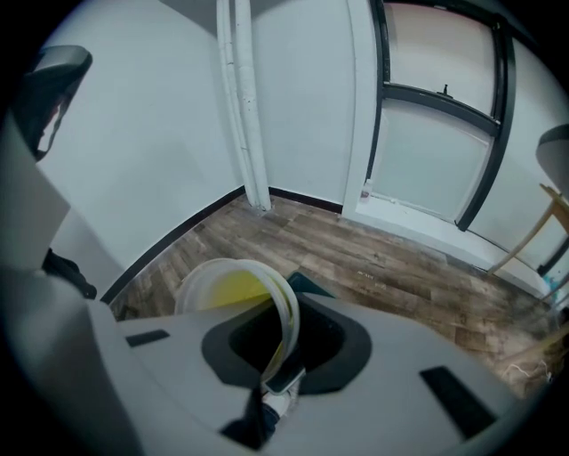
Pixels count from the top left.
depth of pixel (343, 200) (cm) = 91
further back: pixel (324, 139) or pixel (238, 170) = pixel (238, 170)
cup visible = yes
